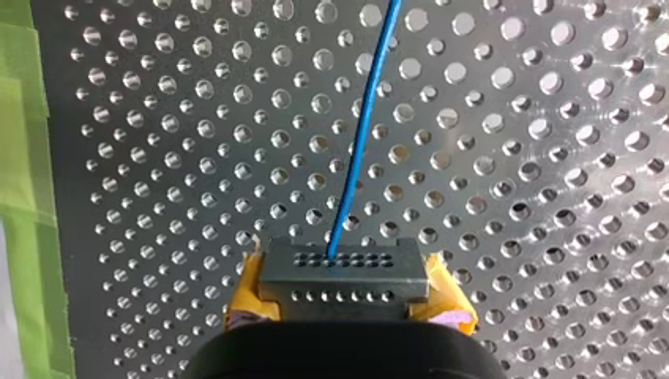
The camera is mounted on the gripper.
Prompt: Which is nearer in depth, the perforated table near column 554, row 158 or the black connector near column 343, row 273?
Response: The black connector

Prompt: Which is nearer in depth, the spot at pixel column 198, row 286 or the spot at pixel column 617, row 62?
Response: The spot at pixel column 617, row 62

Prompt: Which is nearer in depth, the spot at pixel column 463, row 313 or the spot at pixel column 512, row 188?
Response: The spot at pixel column 463, row 313

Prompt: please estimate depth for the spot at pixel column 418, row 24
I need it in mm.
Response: 207 mm

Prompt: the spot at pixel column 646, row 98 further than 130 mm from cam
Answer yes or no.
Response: Yes

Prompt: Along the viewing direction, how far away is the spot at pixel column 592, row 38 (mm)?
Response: 195 mm

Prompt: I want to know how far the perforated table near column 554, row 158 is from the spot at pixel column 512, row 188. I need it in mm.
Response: 22 mm

